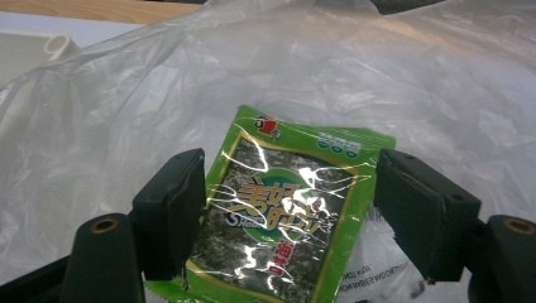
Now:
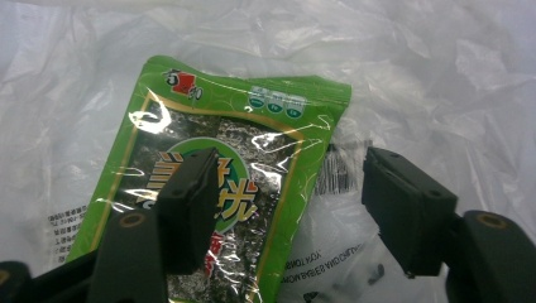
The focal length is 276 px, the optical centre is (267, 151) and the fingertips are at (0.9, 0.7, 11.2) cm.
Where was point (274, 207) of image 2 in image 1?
[334, 226]
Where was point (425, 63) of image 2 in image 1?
[454, 124]
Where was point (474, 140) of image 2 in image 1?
[496, 182]
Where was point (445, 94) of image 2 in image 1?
[471, 147]
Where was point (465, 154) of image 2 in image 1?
[490, 194]
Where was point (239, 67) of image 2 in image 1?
[304, 117]
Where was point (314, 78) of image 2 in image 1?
[365, 130]
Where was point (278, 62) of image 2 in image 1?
[336, 116]
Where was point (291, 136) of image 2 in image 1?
[348, 171]
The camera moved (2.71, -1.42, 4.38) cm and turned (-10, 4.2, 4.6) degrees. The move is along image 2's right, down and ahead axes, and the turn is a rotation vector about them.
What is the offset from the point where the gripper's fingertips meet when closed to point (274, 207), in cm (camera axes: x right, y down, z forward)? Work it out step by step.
In image 1: (334, 226)
Lens distortion: small
Corrected for the turn = (334, 226) rotated by (10, -4.2, -4.6) degrees = (315, 171)
Shift in x = 315 - 274 = 41 px
Pixels from centre = 315 - 267 = 48 px
Depth = (focal length * move right - pixels from centre * move ahead) / shift = (276 * 2.71 - 48 * 4.38) / 41 = (747.96 - 210.24) / 41 = 537.72 / 41 = 13.1 cm
Right of the camera = (x - centre x) * depth / focal length = (274 - 267) * 13.1 / 276 = 0.3 cm
Down from the camera = (y - centre y) * depth / focal length = (207 - 151) * 13.1 / 276 = 2.7 cm
Offset = (right, down, depth) - fingertips = (0.3, 2.7, 13.1) - (0.9, 0.7, 11.2) = (-0.6, 2.0, 1.9) cm
If I closed now, would that point be between the fingertips? no
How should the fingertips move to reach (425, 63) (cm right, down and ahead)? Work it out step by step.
In image 1: (454, 124)
Lens distortion: small
Corrected for the turn = (454, 124) rotated by (10, -4.2, -4.6) degrees = (427, 62)
Shift in x = 427 - 425 = 2 px, too small to triangulate
Depth by eye ≈ 13.0 cm
Right of the camera = (x - centre x) * depth / focal length = (425 - 267) * 13.0 / 276 = 7.4 cm
Down from the camera = (y - centre y) * depth / focal length = (63 - 151) * 13.0 / 276 = -4.1 cm
Offset = (right, down, depth) - fingertips = (7.4, -4.1, 13.0) - (0.9, 0.7, 11.2) = (6.5, -4.8, 1.8) cm
If I closed now, would that point be between the fingertips? no
